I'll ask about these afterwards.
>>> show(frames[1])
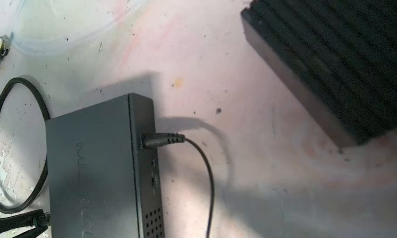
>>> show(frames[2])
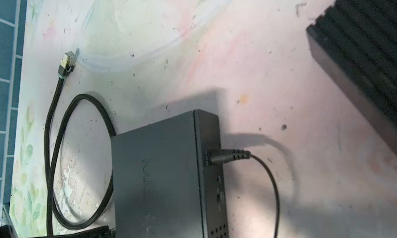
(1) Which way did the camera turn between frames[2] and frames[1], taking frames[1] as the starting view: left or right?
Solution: left
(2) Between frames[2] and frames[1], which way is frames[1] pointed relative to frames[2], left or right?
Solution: right
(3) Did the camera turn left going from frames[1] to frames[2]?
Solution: yes
